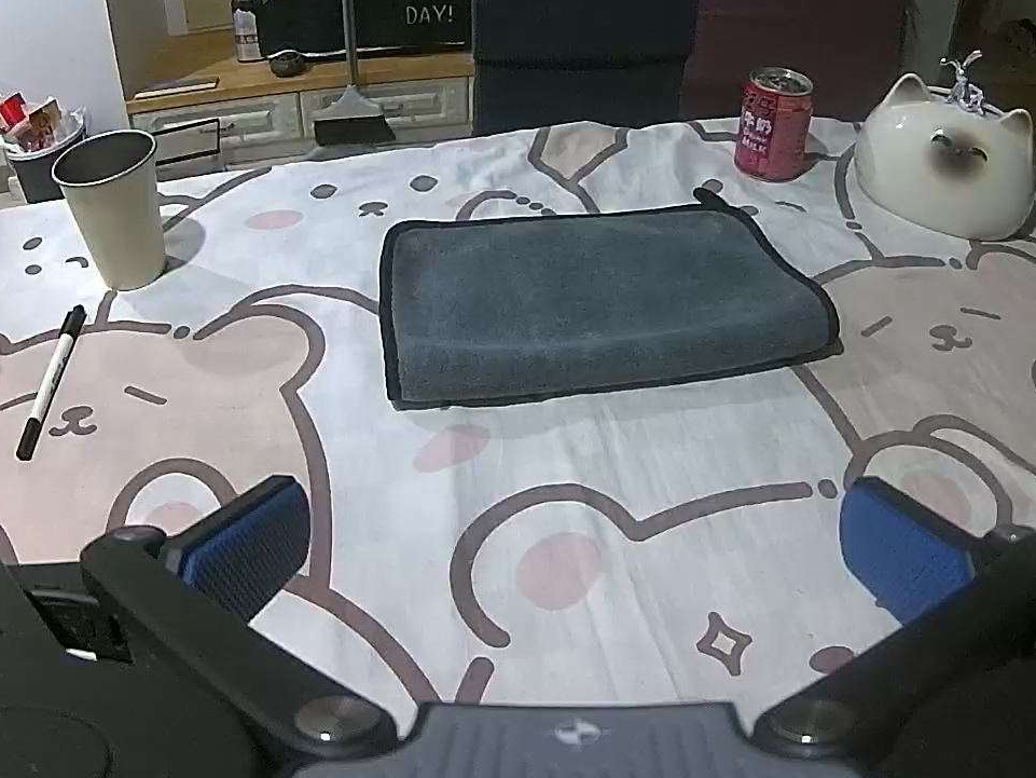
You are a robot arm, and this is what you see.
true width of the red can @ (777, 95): 6 cm.
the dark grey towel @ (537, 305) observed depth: 54 cm.
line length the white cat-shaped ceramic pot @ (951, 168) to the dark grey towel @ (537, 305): 38 cm.
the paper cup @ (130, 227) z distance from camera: 52 cm.
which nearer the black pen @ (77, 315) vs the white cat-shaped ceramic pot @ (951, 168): The black pen.
